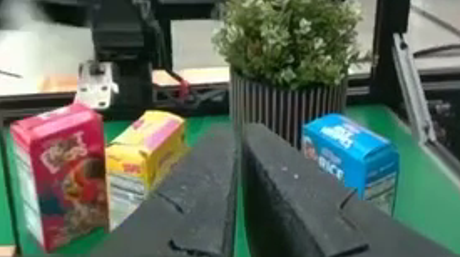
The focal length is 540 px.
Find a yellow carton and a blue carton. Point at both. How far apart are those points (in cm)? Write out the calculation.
Yellow carton: pixel (148, 147), depth ~ 44.4 cm
Blue carton: pixel (353, 154), depth ~ 42.8 cm
Gap across the image ~ 16.4 cm
Depth gap = 44.4 - 42.8 = 1.6 cm
Distance = sqrt(gap across the image**2 + depth gap**2) = sqrt(16.4**2 + 1.6**2) = 16.5 cm
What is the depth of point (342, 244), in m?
0.06
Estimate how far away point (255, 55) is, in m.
0.56
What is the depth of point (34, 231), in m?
0.51
